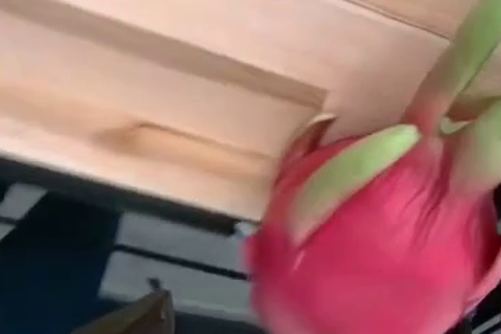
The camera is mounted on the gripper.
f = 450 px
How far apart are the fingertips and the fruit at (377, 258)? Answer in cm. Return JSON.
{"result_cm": 5.1}
